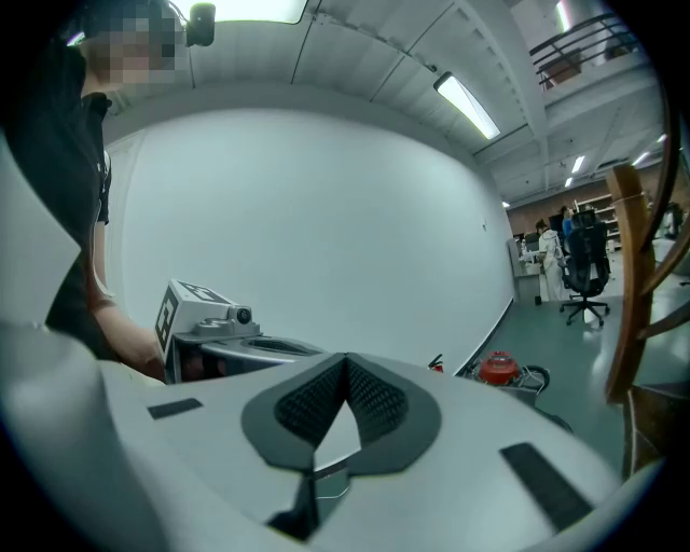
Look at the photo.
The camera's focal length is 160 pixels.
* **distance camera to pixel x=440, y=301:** 41.7 inches
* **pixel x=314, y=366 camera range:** 3.5 inches
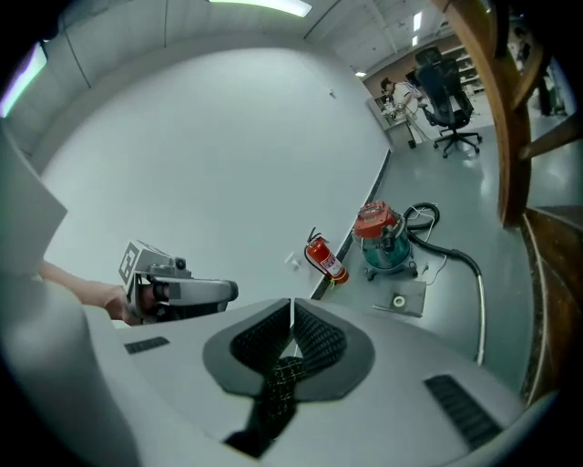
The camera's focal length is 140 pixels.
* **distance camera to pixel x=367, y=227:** 24.7 inches
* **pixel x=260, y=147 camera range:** 32.4 inches
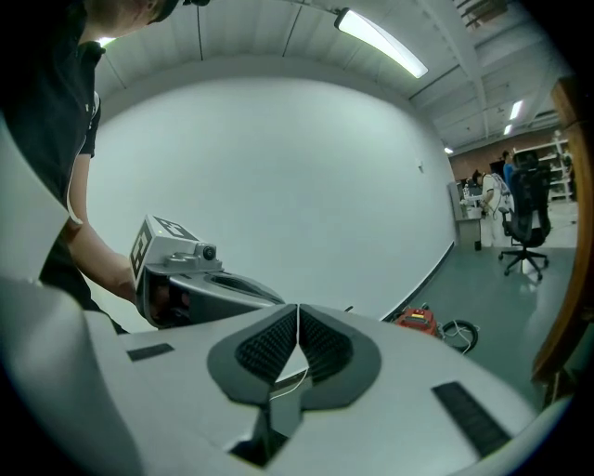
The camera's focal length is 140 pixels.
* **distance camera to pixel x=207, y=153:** 24.7 inches
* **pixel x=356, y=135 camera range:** 36.5 inches
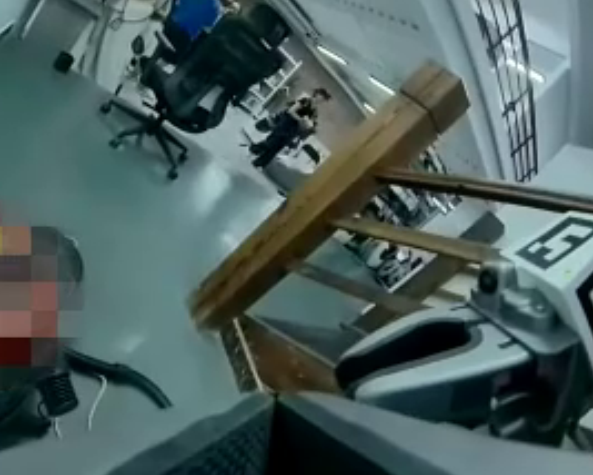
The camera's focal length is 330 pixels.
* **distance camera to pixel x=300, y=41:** 206.7 inches
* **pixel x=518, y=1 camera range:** 123.7 inches
